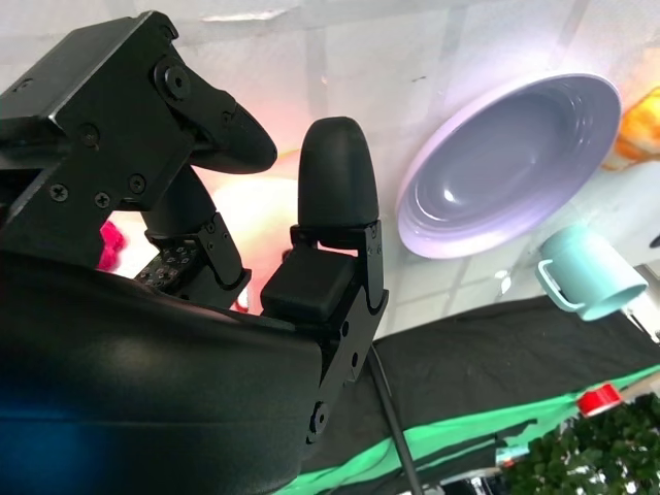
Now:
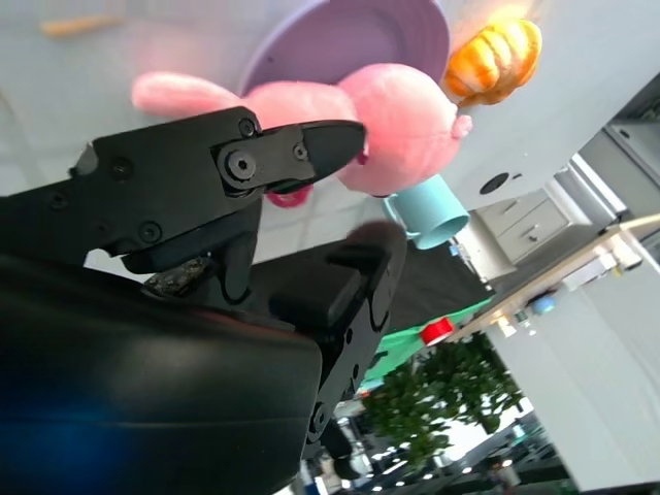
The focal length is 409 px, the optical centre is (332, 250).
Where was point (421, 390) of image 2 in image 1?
[572, 457]
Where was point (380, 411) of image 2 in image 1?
[521, 479]
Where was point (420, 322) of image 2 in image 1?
[576, 388]
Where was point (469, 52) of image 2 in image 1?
[643, 114]
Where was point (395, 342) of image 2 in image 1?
[546, 410]
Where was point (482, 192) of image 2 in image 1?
[652, 246]
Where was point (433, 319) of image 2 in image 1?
[593, 385]
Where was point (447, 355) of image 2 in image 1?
[603, 417]
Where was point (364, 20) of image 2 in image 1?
[523, 106]
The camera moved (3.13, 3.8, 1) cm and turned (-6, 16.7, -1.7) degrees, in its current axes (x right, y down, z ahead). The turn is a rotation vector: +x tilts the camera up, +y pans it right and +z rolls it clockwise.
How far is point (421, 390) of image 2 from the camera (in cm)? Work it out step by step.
Same point in image 1: (572, 457)
Lens distortion: small
Corrected for the turn = (572, 457) rotated by (6, -16.7, 1.7) degrees = (421, 391)
Parallax in y = 391 - 390 = 1 px, too small to triangulate
Estimated depth ≈ 435.0 cm
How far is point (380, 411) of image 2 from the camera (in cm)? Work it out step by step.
Same point in image 1: (521, 479)
Lens distortion: small
Corrected for the turn = (521, 479) rotated by (6, -16.7, 1.7) degrees = (379, 413)
Parallax in y = 413 - 411 = 2 px, too small to triangulate
Estimated depth ≈ 437.5 cm
